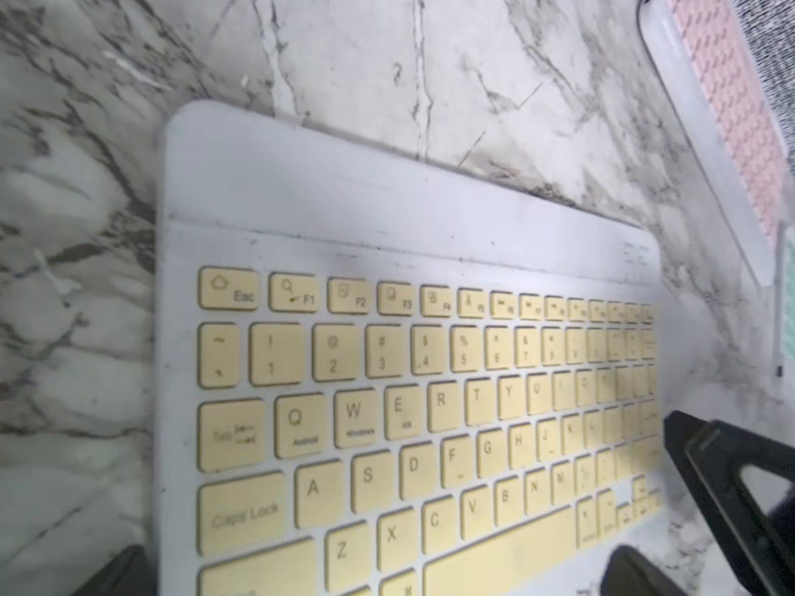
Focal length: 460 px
Operator: Left or right of the gripper: the pale yellow keypad @ <219, 336>?
Robot: Looks like left.
Operator: In the image seen by the wrist camera, must the arm shift upward or downward to aim at the pale yellow keypad @ <219, 336>?
Robot: Move up in the image.
Operator: Teleop check — nudging the hand 6.1 cm forward, would it still be short of the pale yellow keypad @ <219, 336>? Reply YES or NO.
Robot: NO
